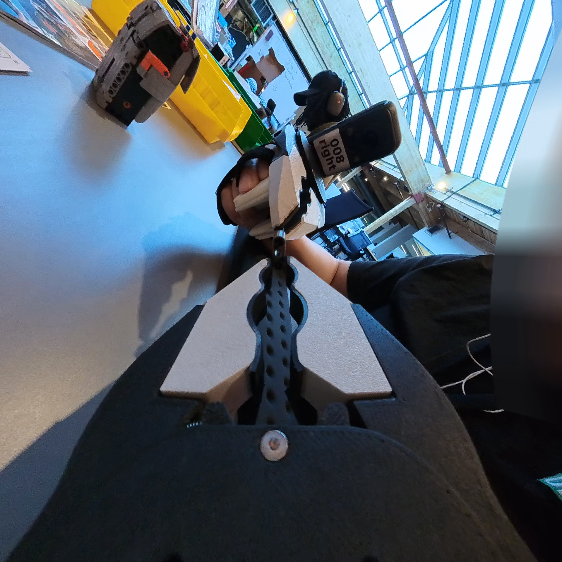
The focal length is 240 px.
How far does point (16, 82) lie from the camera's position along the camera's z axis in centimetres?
18.2

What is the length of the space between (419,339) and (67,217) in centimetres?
36.7

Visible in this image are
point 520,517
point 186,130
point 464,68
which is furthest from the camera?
point 464,68

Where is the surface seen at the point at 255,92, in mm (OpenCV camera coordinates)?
(-205, -1494, 1865)

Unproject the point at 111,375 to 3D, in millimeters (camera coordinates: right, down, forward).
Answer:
(-89, 50, 124)

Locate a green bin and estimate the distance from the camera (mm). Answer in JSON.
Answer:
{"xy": [252, 130], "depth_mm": 802}

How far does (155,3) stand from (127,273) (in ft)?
0.901

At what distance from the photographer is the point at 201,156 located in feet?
1.424

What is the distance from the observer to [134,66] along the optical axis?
0.789ft

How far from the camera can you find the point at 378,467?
47 mm

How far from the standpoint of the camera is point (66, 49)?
26.0 centimetres

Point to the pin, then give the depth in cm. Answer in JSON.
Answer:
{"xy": [279, 243], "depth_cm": 14.3}

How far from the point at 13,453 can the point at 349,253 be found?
15.796ft

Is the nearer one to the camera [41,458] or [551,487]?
[41,458]

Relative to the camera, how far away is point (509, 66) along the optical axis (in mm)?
4144

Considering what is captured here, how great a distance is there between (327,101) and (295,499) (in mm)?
825

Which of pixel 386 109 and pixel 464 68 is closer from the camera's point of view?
pixel 386 109

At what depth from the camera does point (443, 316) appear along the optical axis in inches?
12.23

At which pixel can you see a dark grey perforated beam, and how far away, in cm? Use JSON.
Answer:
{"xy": [275, 334], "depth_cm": 24.3}

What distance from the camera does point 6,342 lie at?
0.100 metres
